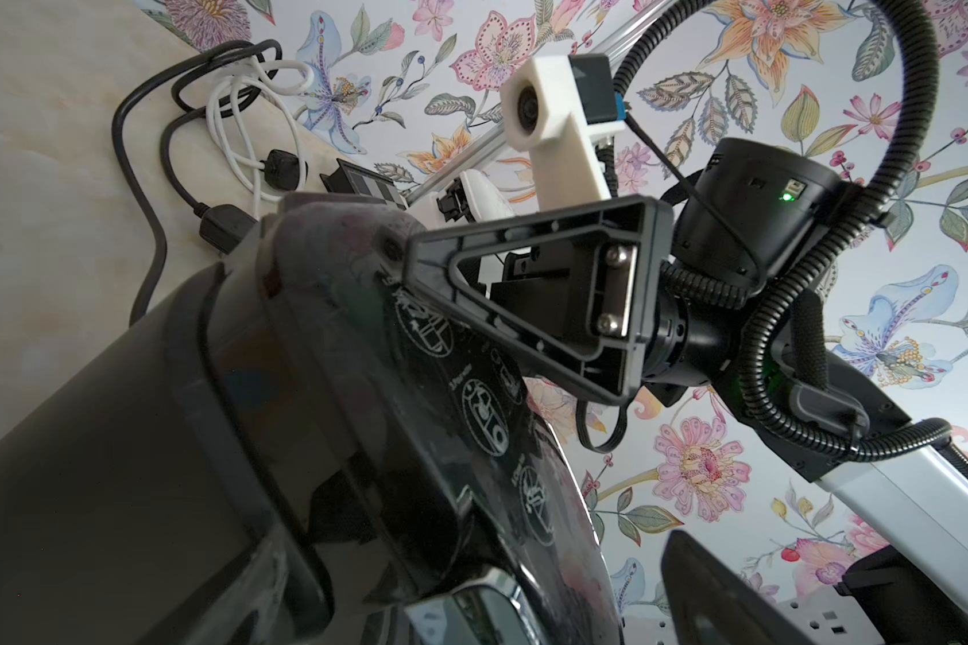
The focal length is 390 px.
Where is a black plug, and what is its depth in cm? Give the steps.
Location: (226, 223)
Edge pixels: (209, 242), (237, 207)
Apparent span = √((237 - 209)² + (242 - 207)²) = 45 px
Actual span ≈ 3.8 cm
Depth = focal length × actual span / apparent span = 390 × 3.8 / 45 = 32.9 cm
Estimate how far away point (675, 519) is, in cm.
63.8
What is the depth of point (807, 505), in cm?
56.8
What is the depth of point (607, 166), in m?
0.190
